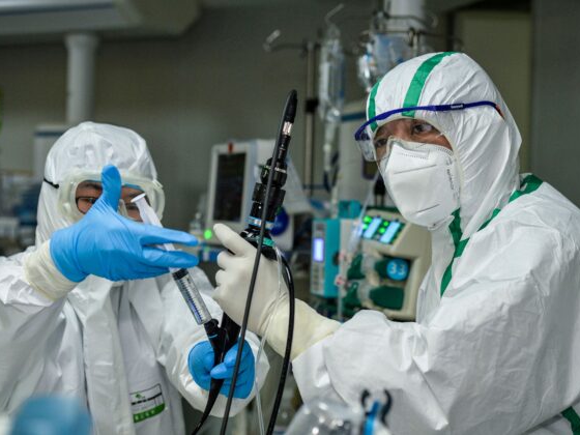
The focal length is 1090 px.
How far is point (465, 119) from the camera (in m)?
1.474
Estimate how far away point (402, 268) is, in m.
2.080
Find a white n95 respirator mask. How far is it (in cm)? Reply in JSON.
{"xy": [422, 181], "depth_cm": 149.0}
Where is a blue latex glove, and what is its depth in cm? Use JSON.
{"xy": [116, 241], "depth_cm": 131.6}
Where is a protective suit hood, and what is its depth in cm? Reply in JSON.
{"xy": [462, 127], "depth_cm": 147.4}
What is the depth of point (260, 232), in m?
1.299
